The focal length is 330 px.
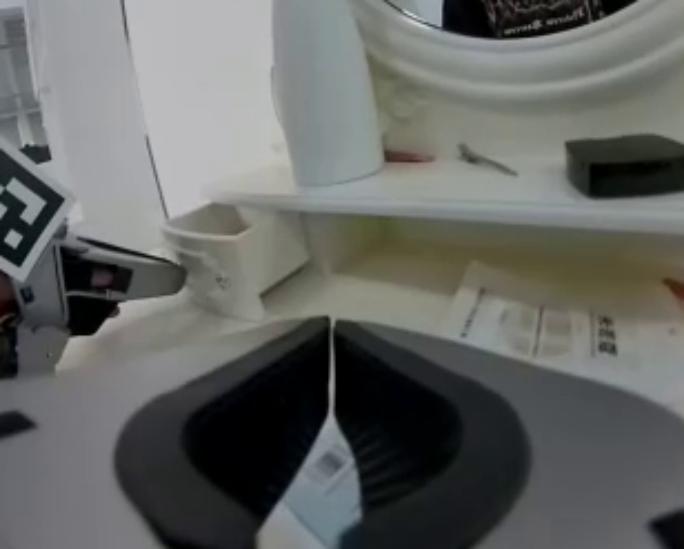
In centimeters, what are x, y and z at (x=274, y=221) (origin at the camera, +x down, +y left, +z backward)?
(-4.5, 6.0, -29.0)

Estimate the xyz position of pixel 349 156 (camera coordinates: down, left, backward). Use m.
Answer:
(-0.098, -0.006, -0.269)

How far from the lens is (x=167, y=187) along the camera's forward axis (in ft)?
2.936

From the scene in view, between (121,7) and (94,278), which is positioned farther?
(121,7)

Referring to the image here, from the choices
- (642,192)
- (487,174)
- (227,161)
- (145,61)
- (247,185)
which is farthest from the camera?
(145,61)

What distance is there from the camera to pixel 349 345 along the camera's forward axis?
104mm

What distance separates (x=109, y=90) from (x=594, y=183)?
3.555ft

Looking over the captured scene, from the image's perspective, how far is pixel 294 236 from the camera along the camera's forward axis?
0.312 m

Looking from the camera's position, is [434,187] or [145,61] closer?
[434,187]

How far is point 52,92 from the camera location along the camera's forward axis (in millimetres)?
628

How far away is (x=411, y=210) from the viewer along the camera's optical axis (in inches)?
8.28

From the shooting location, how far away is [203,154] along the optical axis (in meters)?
0.653

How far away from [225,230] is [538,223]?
33.7cm

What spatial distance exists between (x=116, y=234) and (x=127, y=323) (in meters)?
0.731

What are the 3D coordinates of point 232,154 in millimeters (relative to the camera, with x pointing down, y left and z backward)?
(-212, 206, -573)

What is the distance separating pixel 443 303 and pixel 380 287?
5.9 cm

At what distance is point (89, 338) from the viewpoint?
29.2cm

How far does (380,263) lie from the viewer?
330 millimetres

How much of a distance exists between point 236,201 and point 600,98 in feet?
1.056

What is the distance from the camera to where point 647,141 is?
147 mm

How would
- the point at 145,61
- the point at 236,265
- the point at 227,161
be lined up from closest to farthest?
1. the point at 236,265
2. the point at 227,161
3. the point at 145,61

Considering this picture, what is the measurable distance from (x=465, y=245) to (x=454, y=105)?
133 mm

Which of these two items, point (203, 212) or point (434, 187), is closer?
point (434, 187)
